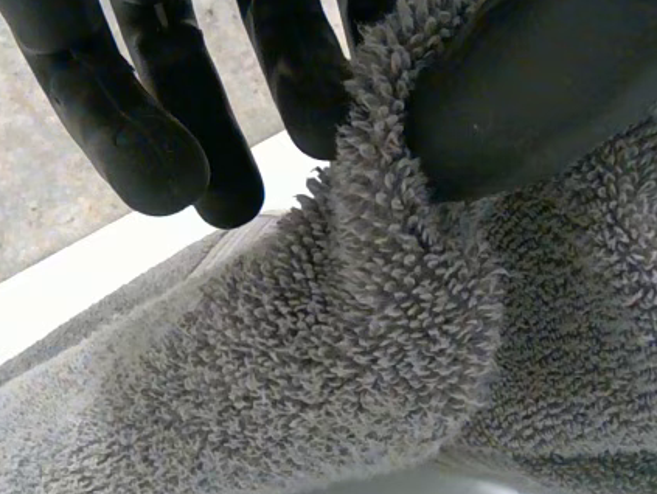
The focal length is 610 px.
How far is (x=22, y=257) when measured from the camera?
61.7cm

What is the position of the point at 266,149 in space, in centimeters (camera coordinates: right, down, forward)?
(-6.8, -10.6, 66.5)

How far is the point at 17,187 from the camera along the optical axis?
60.0 centimetres

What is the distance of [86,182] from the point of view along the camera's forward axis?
0.629 metres

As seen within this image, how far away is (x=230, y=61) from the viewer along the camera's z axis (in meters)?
0.673

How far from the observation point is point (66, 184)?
62.0 cm

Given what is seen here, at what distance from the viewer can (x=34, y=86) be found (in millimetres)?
584

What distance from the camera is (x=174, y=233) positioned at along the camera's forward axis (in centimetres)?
51.8

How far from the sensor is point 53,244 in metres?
0.627

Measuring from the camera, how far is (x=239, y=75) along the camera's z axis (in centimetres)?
68.2
